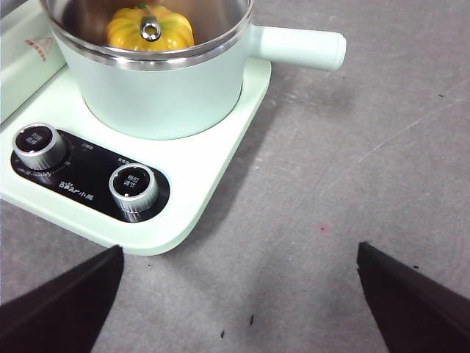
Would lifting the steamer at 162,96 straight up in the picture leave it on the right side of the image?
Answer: no
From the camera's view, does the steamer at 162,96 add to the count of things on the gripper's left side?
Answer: yes
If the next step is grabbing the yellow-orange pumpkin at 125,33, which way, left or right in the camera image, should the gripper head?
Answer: left
